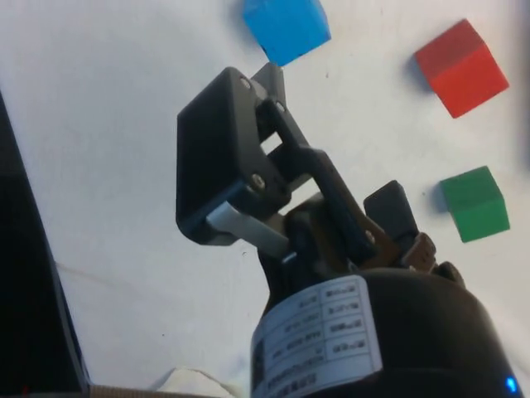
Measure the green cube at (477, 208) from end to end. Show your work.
Real span ≈ 6.8 cm
Edge pixels: (465, 172), (486, 235)
Span in pixels = √((486 - 465)² + (235 - 172)²) = 66 px
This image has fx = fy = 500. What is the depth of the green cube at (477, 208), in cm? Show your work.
Distance = focal length · real span / span in pixels = 500 · 6.8 / 66 = 51.5 cm
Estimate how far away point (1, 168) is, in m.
1.481
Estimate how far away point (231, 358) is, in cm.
76.9
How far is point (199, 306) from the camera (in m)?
0.684
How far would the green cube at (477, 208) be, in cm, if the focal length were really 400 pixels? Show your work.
Distance = focal length · real span / span in pixels = 400 · 6.8 / 66 = 41.2 cm
